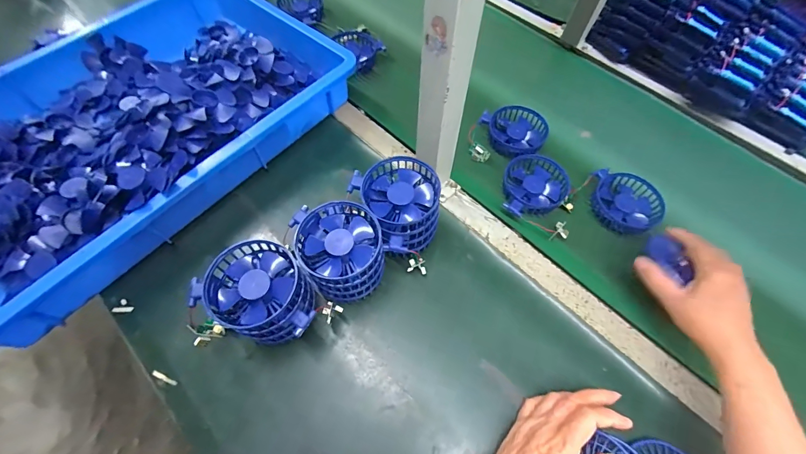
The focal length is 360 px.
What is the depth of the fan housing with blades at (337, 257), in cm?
41.0
